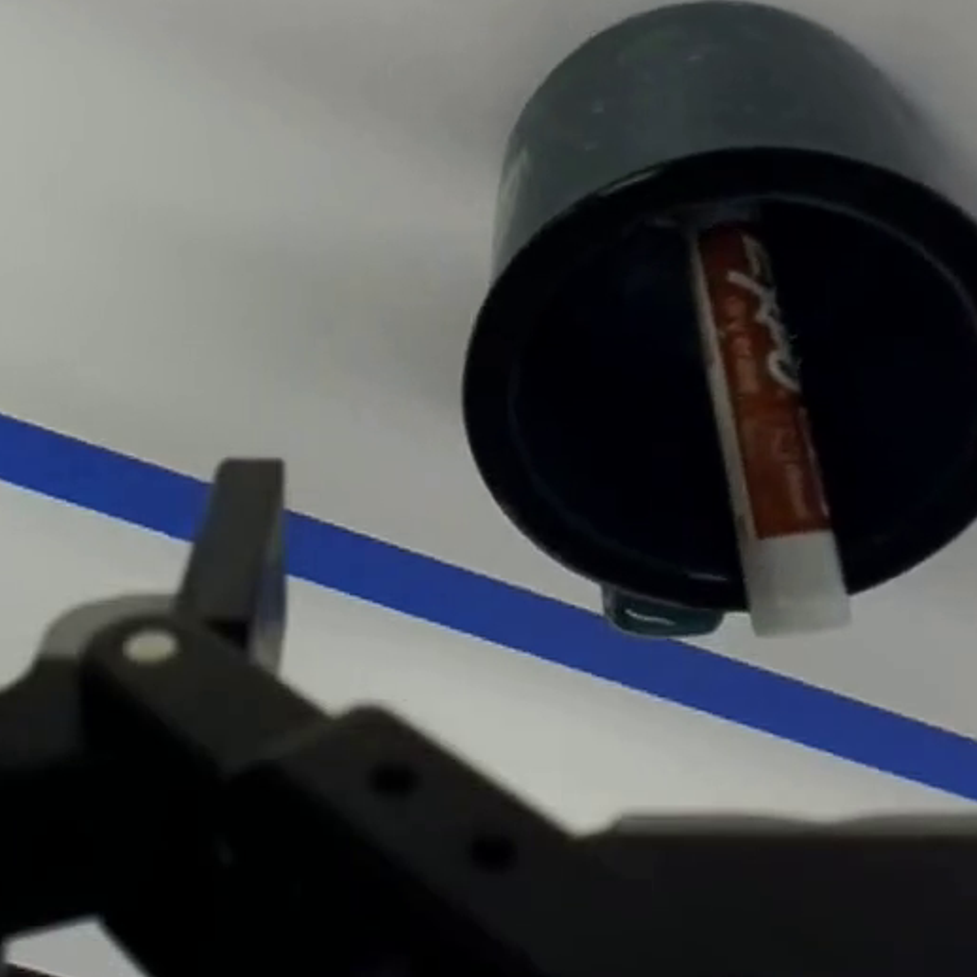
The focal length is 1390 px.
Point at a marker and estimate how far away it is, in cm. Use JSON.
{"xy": [766, 428], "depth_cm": 26.6}
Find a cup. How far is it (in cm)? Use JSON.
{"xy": [720, 87], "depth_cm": 25.8}
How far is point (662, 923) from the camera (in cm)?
7.6
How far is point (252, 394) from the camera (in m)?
0.379
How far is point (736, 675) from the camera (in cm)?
41.9
